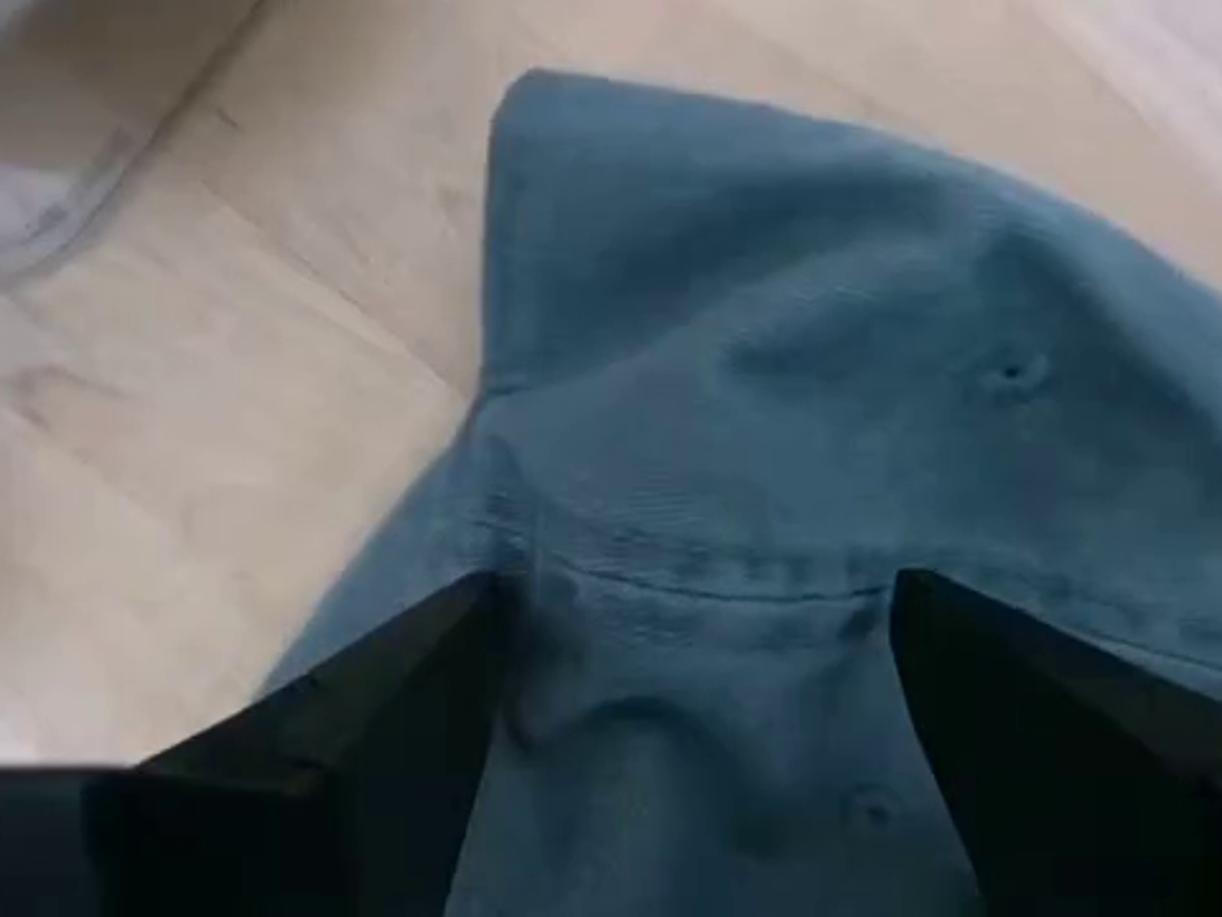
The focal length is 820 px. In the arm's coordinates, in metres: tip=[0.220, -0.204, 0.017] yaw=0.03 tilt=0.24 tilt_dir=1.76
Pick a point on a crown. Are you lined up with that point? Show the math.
Crown: at (683, 584)
Going straight down, the gripper lands at: (688, 588)
Offset right in the picture ≈ -0.001 m
Offset up in the picture ≈ 0.001 m
Picture right, in the arm's axes = (cos(yaw), sin(yaw)) = (cos(0.03), sin(0.03)) = (1.000, 0.030)
Picture up, in the arm's axes = (-sin(yaw), cos(yaw)) = (-0.030, 1.000)
Move = offset right × picture right + offset up × picture up = -0.001 × (1.000, 0.030) + 0.001 × (-0.030, 1.000) = (-0.001, 0.001) m
Target = tip + move = (0.220, -0.204) + (-0.001, 0.001) = (0.219, -0.203) m
Distance to move = √((-0.001)² + 0.001²) = 0.001 m
Lined up (within 0.02 m)? 0.001 < 0.02, so yes
